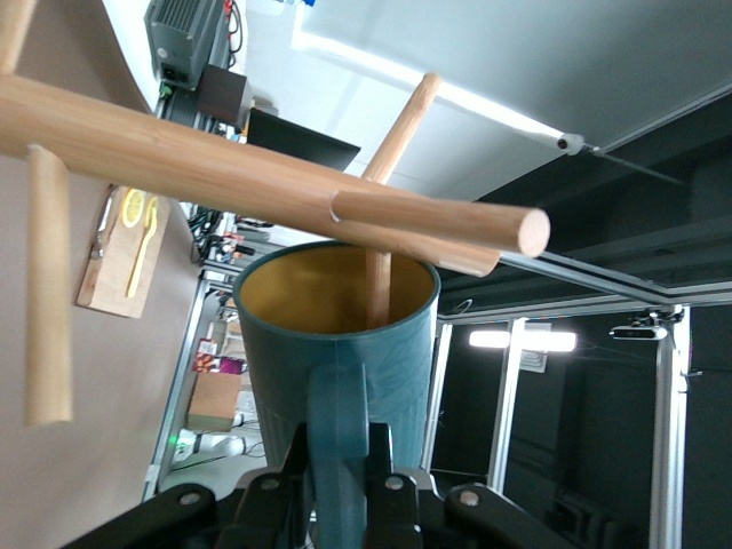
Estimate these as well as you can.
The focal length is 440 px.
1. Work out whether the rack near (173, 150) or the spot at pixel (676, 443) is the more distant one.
the spot at pixel (676, 443)
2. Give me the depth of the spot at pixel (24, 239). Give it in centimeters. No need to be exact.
41 cm
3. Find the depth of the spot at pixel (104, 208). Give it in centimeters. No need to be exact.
58 cm
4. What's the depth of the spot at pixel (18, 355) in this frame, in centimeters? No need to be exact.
44 cm
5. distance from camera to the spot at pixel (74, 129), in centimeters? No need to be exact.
13 cm
